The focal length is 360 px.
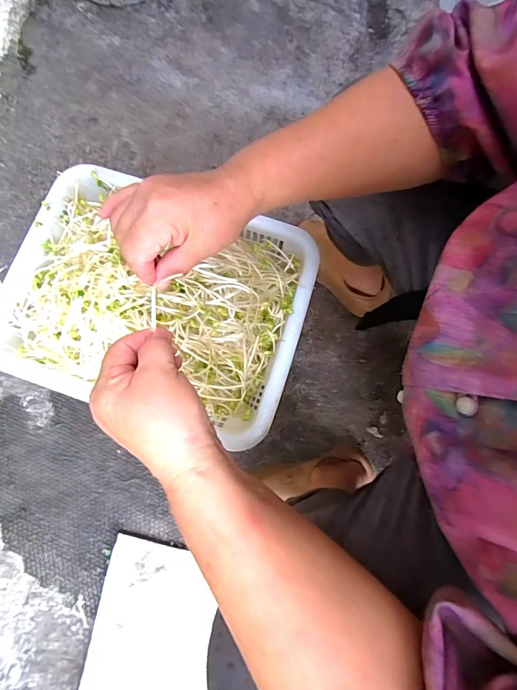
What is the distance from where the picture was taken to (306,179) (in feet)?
0.850

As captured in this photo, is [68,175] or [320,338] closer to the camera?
[68,175]

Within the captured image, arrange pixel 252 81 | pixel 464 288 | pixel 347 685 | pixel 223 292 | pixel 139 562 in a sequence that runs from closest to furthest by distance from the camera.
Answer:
1. pixel 347 685
2. pixel 464 288
3. pixel 223 292
4. pixel 139 562
5. pixel 252 81

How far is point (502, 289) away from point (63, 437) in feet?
2.489

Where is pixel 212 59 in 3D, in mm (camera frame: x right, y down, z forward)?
(-116, -722, 822)

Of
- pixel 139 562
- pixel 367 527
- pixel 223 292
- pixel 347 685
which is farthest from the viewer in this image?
pixel 139 562

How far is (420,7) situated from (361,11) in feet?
0.511

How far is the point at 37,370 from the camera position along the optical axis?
1.358ft

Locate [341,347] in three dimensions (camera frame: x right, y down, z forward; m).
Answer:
(0.171, -0.005, 0.762)

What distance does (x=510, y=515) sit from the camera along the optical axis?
19.5 cm

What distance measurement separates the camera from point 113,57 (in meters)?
0.819

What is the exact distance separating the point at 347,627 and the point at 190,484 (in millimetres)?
115

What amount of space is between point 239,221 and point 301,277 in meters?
0.184

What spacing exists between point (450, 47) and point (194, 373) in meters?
0.375

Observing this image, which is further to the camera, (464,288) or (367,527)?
(367,527)

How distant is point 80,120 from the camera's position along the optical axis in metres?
0.795

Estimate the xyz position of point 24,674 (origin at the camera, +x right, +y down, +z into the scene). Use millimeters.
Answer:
(-406, 557, 702)

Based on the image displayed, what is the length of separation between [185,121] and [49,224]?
0.545m

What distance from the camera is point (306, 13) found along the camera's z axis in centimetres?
86.8

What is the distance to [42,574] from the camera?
0.701 m

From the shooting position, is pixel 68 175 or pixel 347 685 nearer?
pixel 347 685

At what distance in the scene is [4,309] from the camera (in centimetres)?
42.8

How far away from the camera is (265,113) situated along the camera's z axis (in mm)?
816
